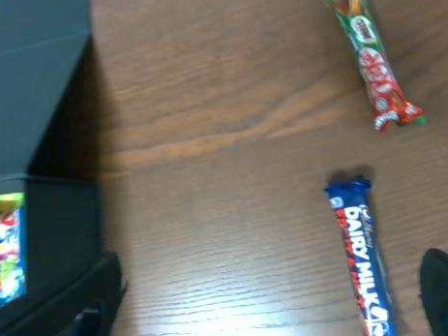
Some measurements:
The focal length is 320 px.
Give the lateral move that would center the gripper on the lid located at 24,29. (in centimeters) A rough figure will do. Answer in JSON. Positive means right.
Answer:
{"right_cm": -28}
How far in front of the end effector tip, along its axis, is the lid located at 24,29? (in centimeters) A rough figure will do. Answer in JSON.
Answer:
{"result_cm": 31}
